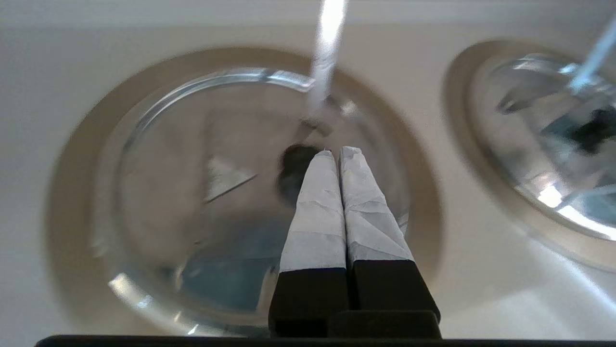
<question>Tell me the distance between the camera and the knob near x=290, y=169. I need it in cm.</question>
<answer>25.7 centimeters</answer>
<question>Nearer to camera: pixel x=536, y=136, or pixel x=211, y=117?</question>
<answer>pixel x=211, y=117</answer>
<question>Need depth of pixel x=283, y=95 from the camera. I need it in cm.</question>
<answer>31.7 centimeters</answer>
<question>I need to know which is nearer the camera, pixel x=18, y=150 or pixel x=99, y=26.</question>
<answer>pixel x=18, y=150</answer>
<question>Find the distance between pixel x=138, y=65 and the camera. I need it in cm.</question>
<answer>30.4 centimeters</answer>
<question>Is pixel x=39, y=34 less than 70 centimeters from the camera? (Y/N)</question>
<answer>Y</answer>
